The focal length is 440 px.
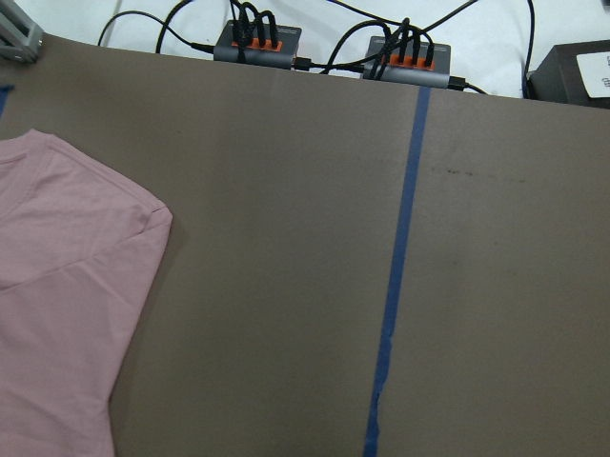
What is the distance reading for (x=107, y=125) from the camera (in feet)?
1.359

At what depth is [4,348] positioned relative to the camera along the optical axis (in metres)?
0.370

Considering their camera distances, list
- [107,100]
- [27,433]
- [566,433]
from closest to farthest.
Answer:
1. [566,433]
2. [27,433]
3. [107,100]

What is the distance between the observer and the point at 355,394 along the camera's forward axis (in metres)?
0.342

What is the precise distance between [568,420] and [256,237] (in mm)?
278

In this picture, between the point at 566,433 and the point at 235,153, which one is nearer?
the point at 566,433

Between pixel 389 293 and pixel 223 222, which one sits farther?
pixel 223 222

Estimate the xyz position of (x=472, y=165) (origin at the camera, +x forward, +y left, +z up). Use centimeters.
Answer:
(37.9, -14.3, 5.3)

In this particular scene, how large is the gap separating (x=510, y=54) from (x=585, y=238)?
25.8cm

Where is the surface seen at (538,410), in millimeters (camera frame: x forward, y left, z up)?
(330, -174, -138)

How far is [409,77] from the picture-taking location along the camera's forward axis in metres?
0.477

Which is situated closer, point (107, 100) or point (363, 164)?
point (363, 164)

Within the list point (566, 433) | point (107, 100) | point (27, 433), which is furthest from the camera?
point (107, 100)

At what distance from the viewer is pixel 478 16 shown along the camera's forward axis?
20.62 inches

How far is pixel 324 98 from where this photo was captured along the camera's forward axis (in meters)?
0.404

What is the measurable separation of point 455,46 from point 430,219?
0.860ft

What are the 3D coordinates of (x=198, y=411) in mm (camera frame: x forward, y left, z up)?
(347, 85, -146)

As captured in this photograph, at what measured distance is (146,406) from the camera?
35.1 cm

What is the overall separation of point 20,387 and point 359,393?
0.277m

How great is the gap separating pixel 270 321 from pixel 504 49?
0.414 meters

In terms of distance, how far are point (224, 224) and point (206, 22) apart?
311mm

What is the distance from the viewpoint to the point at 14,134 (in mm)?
419

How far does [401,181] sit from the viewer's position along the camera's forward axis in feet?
1.248
